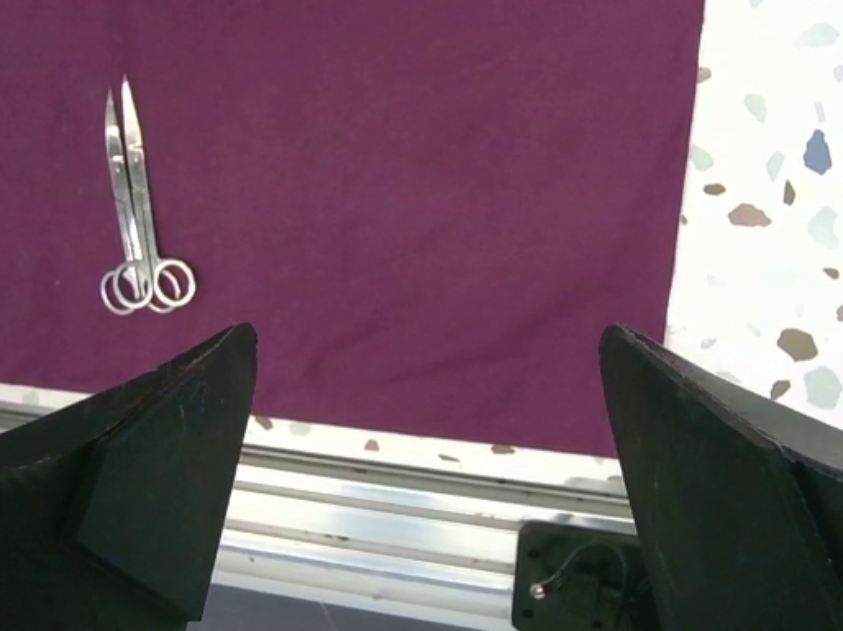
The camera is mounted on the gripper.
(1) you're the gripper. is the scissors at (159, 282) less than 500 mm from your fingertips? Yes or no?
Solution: yes
